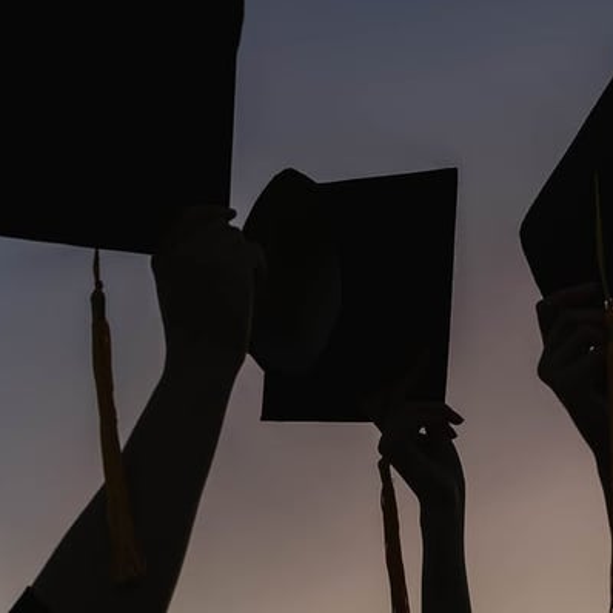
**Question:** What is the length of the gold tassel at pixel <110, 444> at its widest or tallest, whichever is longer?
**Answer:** It's 23.0 centimetres long.

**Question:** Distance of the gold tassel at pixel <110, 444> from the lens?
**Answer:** Looks like 109.6 centimetres.

